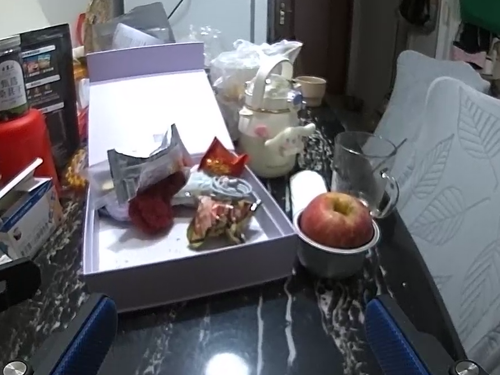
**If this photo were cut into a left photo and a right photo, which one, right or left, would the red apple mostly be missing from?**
Left

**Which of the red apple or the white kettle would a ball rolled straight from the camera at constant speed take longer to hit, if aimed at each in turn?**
The white kettle

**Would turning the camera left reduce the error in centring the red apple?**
No

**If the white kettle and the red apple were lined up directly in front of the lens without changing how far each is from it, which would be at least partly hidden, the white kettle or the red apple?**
The white kettle

